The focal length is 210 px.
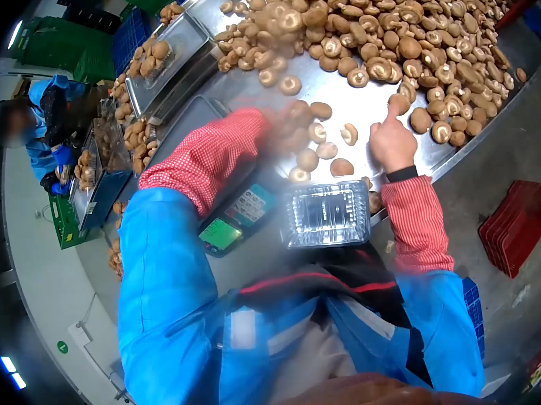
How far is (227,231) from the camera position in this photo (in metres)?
0.544

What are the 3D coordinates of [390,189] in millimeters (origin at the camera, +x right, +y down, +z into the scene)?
(199, -21, 311)

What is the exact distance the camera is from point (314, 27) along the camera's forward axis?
355mm

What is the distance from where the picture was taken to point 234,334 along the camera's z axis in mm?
165

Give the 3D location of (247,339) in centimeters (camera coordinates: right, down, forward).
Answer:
(-2.2, 12.3, 16.0)

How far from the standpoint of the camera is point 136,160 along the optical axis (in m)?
0.608

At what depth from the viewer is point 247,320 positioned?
18.0 cm

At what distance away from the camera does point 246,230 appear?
555 mm

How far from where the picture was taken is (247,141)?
1.104 feet

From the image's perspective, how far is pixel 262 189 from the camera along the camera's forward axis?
48.0 centimetres

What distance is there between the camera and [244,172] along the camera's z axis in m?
0.400
